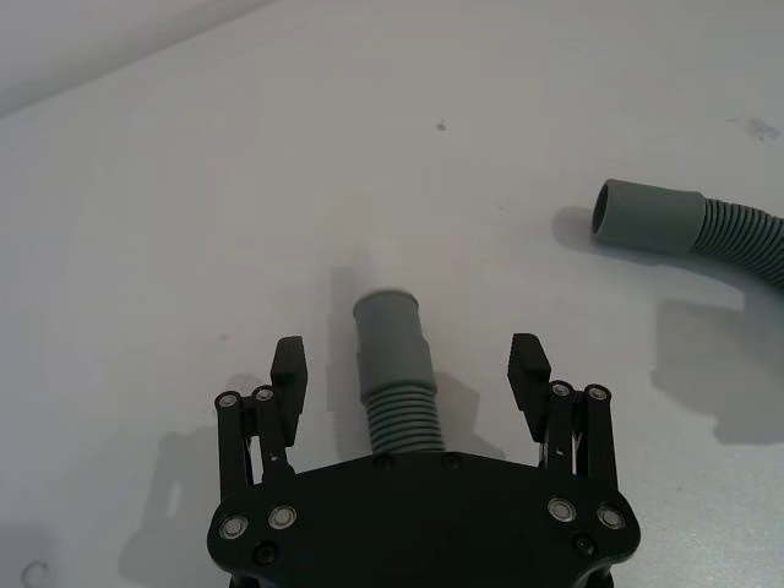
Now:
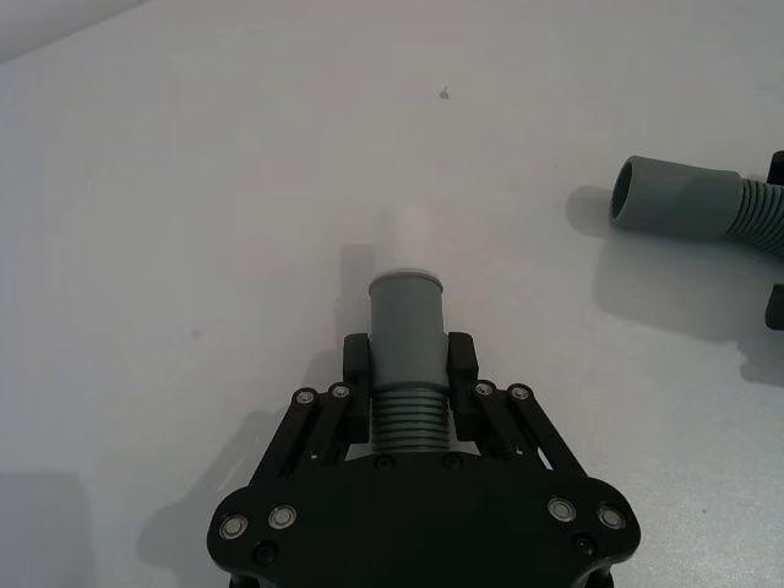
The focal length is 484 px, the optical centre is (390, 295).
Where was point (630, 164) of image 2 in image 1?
[606, 187]
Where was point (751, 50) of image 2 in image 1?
[716, 89]
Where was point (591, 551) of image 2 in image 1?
on the gripper
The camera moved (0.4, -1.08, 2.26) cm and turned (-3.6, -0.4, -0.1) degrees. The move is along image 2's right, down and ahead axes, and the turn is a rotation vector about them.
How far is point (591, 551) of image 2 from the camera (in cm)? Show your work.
Same point in image 1: it moves with the camera, so can't triangulate
Depth by eye ≈ 10.1 cm
